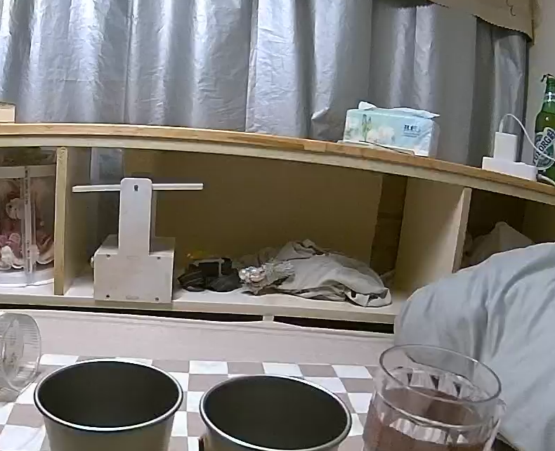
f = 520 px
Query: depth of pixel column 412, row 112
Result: 0.987 meters
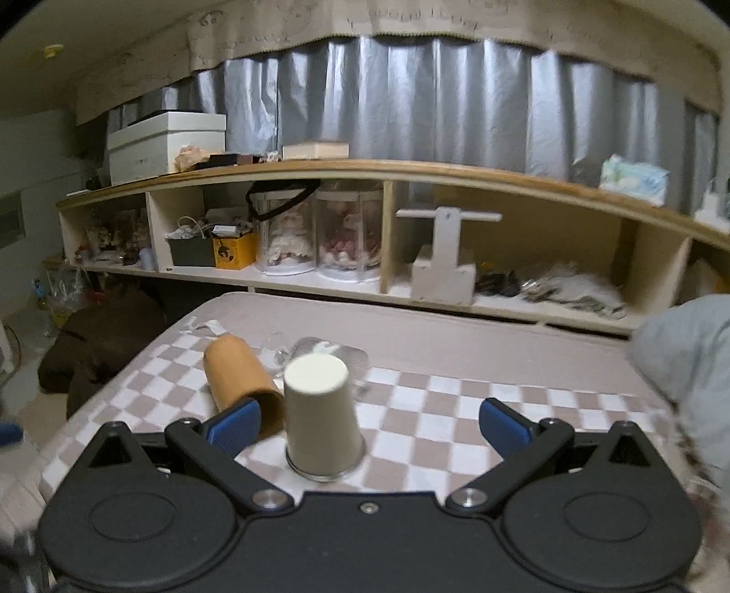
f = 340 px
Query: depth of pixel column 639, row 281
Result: 0.704 meters
